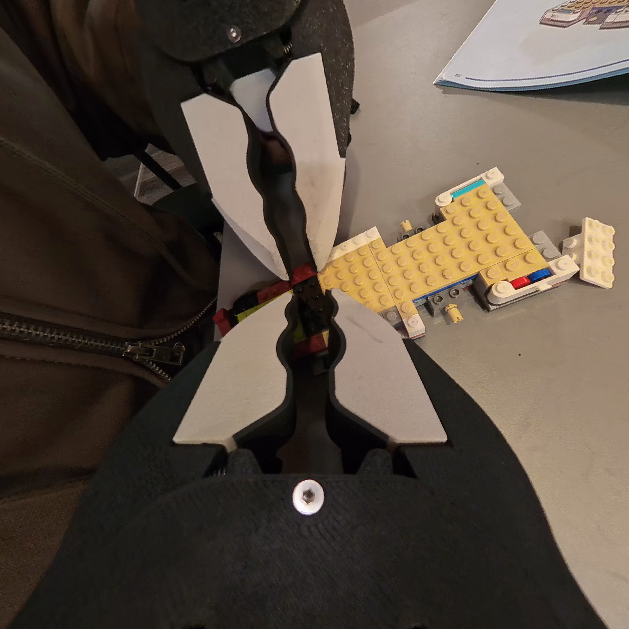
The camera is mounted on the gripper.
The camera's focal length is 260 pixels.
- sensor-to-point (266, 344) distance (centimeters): 9
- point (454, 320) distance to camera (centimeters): 13
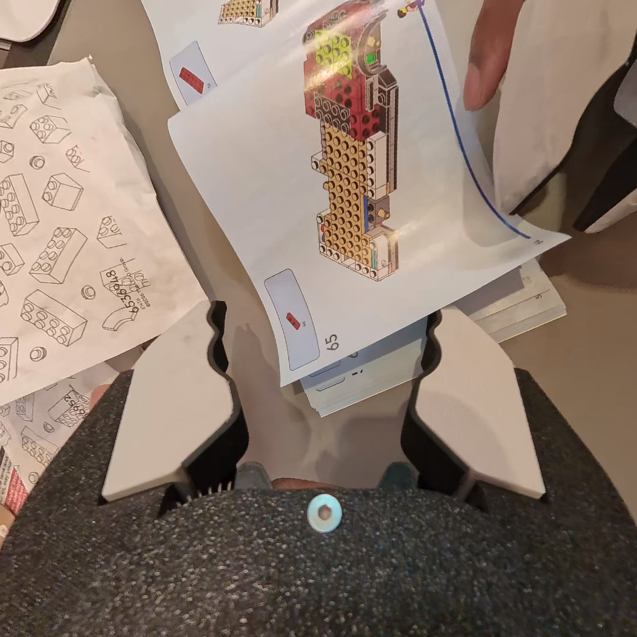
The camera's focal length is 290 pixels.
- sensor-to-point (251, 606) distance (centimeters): 4
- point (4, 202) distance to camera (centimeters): 15
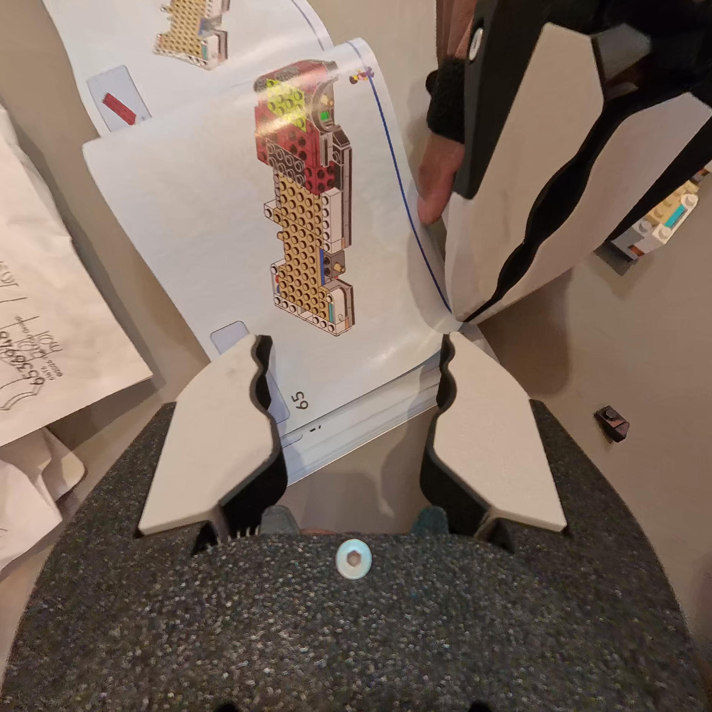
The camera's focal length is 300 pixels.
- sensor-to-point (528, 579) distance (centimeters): 5
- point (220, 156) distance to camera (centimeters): 13
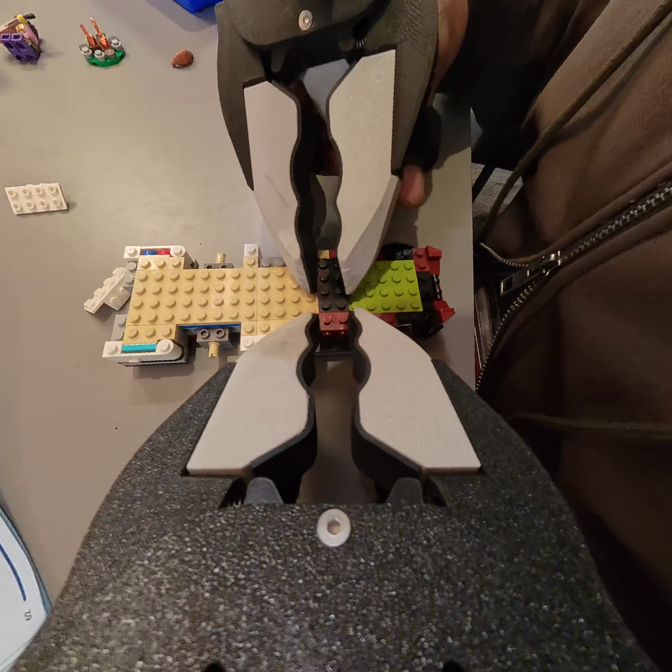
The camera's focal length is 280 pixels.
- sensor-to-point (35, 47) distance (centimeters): 24
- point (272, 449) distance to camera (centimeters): 7
